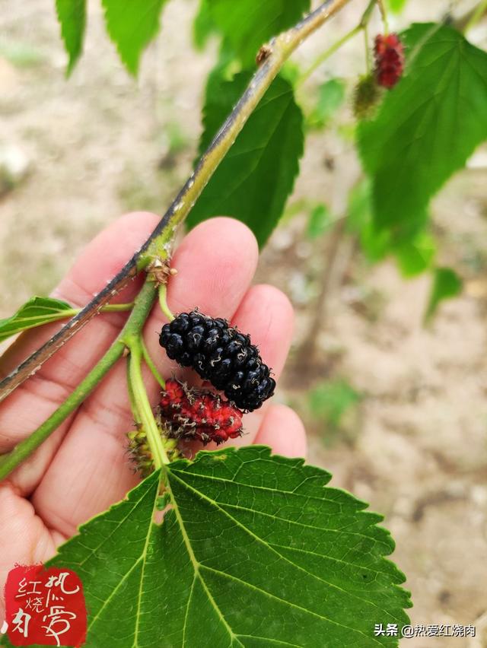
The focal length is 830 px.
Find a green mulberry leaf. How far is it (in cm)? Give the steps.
Pixel: (251, 155)
Opposite edges: (249, 74), (259, 242)
Size in pixels = sqrt((259 - 249)^2 + (242 - 74)^2) = 168 px
Actual size: about 4.6 cm
Distance = focal length * actual size / size in pixels = 830 * 4.6 / 168 = 22.7 cm
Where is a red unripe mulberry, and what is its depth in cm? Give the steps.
Pixel: (198, 414)
Opposite edges: (160, 399), (241, 430)
Size in pixels = sqrt((241 - 160)^2 + (430 - 399)^2) = 87 px
Actual size: about 2.1 cm
Distance = focal length * actual size / size in pixels = 830 * 2.1 / 87 = 20.0 cm
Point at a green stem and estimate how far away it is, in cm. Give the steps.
Pixel: (144, 402)
Opposite edges: (128, 335), (160, 466)
Size in pixels = sqrt((160 - 128)^2 + (466 - 335)^2) = 135 px
Actual size: about 3.0 cm
Distance = focal length * actual size / size in pixels = 830 * 3.0 / 135 = 18.4 cm
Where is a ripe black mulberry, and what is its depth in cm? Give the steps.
Pixel: (220, 357)
Opposite edges: (170, 322), (270, 395)
Size in pixels = sqrt((270 - 170)^2 + (395 - 322)^2) = 124 px
Actual size: about 3.0 cm
Distance = focal length * actual size / size in pixels = 830 * 3.0 / 124 = 20.1 cm
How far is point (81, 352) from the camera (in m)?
0.24
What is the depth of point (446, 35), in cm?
21.8
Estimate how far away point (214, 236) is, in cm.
23.2
